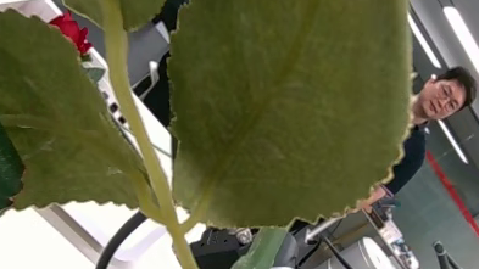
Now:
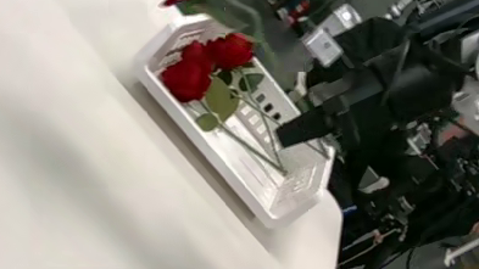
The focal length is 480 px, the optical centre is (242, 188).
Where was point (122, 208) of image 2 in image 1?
out of view
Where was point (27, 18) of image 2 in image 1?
out of view
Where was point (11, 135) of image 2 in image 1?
out of view
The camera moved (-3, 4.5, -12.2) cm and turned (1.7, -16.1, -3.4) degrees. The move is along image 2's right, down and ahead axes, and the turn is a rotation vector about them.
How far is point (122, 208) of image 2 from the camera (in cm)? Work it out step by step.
Match in image 1: out of view, so can't triangulate
Depth ~ 58.0 cm
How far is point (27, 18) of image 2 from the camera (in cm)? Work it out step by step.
Match in image 1: out of view, so can't triangulate
Depth ~ 64.8 cm
